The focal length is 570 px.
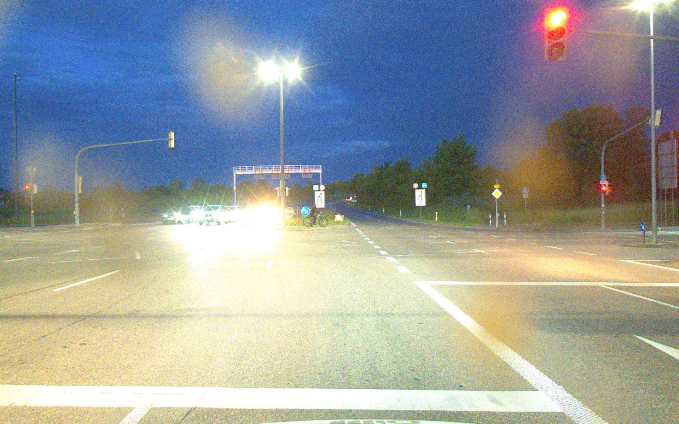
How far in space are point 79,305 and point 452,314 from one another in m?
5.71

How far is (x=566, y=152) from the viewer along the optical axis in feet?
182

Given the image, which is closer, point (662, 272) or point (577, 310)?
point (577, 310)

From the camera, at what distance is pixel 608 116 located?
54.8m

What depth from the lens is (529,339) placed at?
6815 mm

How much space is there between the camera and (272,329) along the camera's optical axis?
24.2 ft

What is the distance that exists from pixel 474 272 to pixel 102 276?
8.72 metres

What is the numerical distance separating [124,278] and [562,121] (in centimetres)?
5150

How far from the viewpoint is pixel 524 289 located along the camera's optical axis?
36.2 ft

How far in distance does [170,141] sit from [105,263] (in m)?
27.6

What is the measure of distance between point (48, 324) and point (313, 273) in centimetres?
703

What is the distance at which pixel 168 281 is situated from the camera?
1185 centimetres

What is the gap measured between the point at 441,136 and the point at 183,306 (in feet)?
211

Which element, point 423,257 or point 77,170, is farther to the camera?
point 77,170

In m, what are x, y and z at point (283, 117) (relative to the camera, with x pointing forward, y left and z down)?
(42.30, 4.58, -6.43)

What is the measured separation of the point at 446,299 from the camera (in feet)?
32.1

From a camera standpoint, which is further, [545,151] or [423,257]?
[545,151]

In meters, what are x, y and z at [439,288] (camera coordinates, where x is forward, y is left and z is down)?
(11.11, -1.84, 1.49)

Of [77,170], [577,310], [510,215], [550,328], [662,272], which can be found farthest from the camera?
[510,215]

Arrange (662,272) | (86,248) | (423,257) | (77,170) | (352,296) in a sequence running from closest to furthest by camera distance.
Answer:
(352,296)
(662,272)
(423,257)
(86,248)
(77,170)

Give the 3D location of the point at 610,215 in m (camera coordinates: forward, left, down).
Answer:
(44.19, -20.55, 0.53)

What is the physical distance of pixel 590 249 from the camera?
2232 cm

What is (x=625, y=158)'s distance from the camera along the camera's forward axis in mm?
56469
